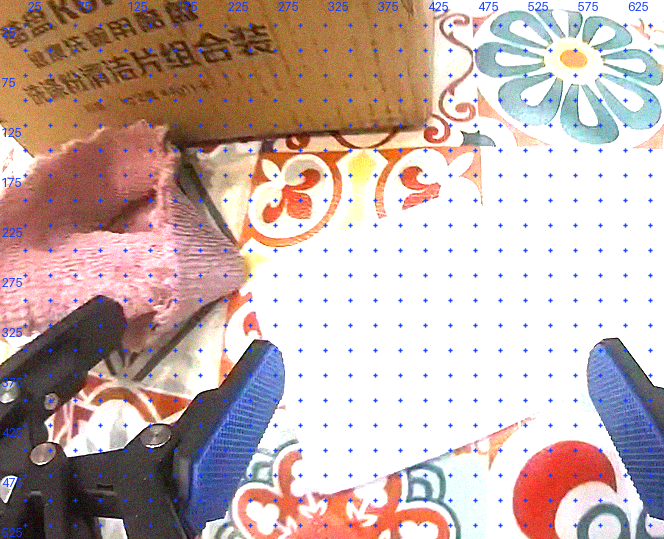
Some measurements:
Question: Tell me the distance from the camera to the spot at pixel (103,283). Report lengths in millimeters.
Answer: 127

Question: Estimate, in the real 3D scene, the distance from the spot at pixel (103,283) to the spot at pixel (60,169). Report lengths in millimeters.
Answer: 51

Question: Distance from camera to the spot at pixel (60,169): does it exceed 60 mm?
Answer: Yes.

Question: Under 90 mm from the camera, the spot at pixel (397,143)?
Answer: No.

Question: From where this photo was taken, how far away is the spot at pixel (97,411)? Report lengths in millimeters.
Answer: 159

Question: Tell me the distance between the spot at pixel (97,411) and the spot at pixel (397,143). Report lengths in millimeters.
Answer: 164

